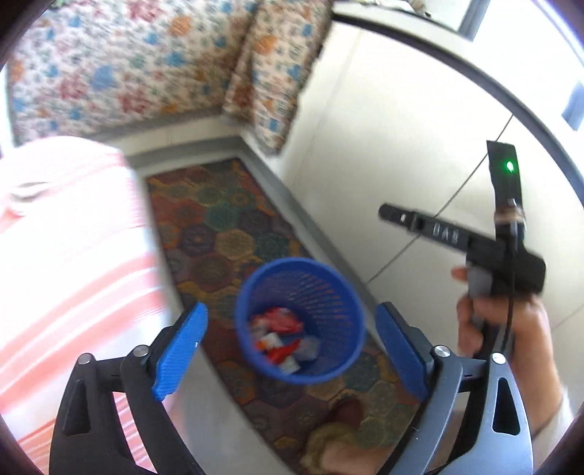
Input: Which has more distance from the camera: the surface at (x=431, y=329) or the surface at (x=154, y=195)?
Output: the surface at (x=154, y=195)
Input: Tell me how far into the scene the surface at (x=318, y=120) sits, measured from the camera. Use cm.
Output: 63.2 centimetres
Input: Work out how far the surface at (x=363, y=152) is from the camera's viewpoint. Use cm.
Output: 57.1 centimetres
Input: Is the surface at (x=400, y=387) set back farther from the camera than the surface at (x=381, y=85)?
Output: yes
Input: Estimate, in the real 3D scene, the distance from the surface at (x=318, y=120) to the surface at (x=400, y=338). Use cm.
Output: 70.2 centimetres
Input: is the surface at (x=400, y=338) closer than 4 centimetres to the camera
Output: no
